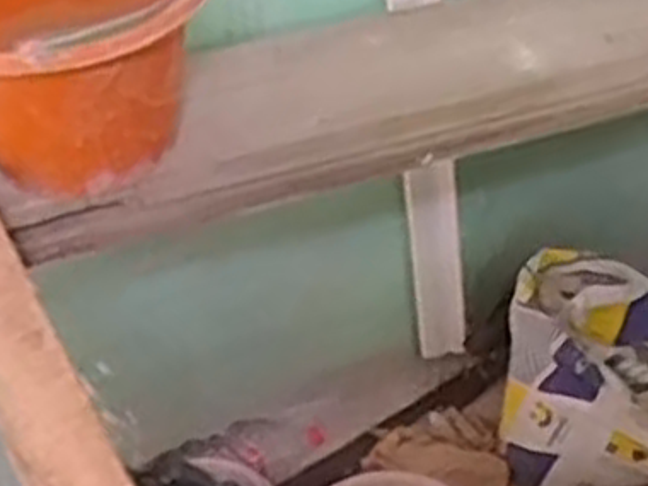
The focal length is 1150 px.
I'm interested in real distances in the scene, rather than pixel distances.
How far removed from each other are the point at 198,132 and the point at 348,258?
71.2 centimetres

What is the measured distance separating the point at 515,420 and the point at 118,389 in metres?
0.592

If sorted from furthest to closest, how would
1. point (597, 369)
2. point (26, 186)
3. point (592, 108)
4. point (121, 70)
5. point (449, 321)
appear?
1. point (449, 321)
2. point (597, 369)
3. point (592, 108)
4. point (26, 186)
5. point (121, 70)

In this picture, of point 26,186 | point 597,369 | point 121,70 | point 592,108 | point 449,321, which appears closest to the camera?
point 121,70

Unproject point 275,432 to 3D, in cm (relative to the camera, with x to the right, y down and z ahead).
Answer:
(-7.4, 29.8, 183.4)

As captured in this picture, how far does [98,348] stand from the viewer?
1.736 m

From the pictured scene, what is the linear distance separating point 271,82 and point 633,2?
393mm

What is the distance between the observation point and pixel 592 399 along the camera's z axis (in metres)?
1.568

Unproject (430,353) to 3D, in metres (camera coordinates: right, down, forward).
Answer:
(0.168, 0.173, 1.796)

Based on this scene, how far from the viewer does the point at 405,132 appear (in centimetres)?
104.5

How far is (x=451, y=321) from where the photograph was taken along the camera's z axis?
5.815 ft

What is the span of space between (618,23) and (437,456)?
0.786 metres

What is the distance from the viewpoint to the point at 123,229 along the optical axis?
3.276 feet

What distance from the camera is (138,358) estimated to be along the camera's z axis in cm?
176.5

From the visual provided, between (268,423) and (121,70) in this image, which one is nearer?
(121,70)

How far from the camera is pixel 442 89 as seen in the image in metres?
1.091

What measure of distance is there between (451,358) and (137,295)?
49.1 centimetres

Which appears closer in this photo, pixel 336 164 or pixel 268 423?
pixel 336 164

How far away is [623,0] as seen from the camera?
1.161 m

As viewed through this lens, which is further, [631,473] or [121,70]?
[631,473]

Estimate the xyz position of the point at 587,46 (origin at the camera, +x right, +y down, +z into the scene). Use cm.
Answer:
(25.4, -19.0, 108.7)

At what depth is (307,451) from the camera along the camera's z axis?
1.832 metres

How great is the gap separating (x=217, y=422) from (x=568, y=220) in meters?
0.682
